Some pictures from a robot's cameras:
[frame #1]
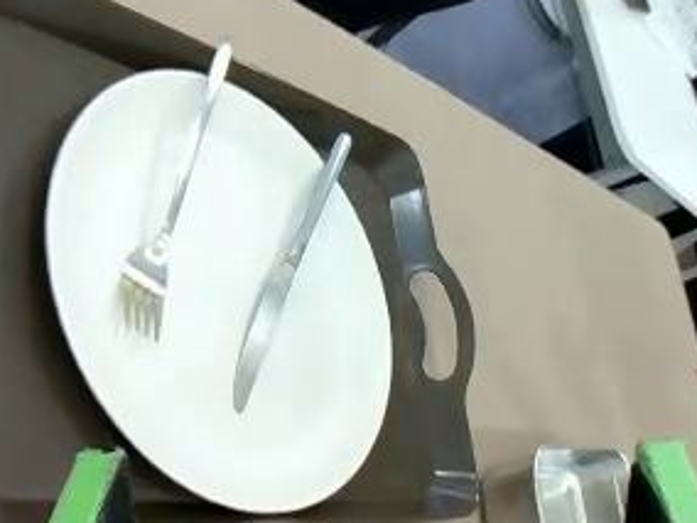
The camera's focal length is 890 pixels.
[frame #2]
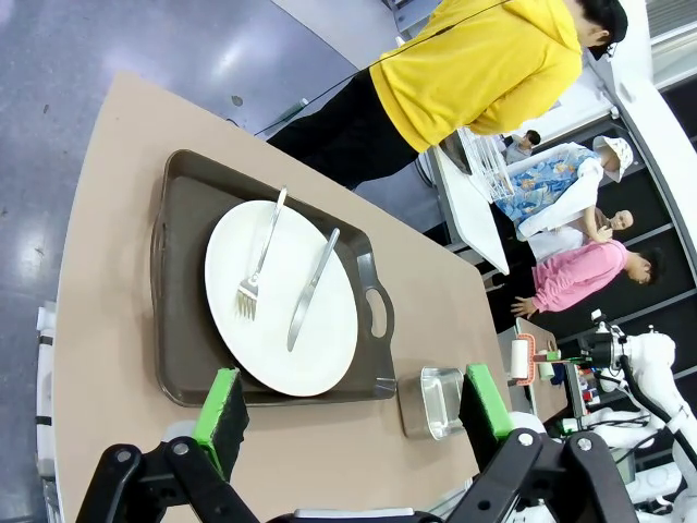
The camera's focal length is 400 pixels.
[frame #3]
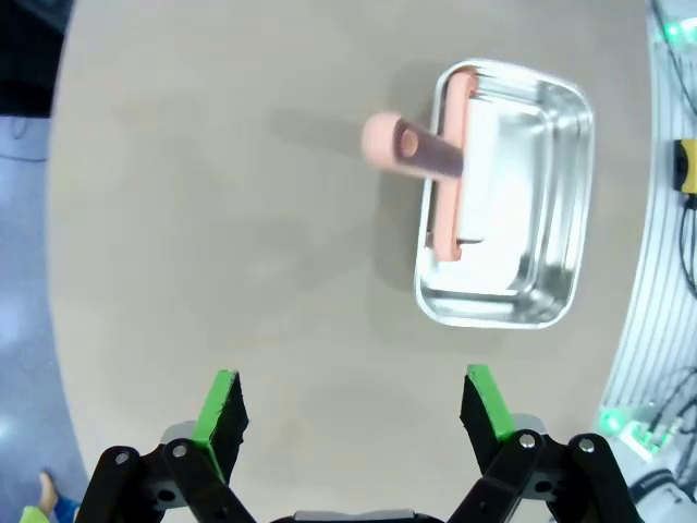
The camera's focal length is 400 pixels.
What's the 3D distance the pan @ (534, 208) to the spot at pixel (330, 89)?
19.6 centimetres

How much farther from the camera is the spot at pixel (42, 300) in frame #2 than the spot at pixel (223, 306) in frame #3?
56.3 centimetres

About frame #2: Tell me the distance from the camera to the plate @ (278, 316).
47.9 centimetres

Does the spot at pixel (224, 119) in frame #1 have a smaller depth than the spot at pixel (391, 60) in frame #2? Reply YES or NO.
YES

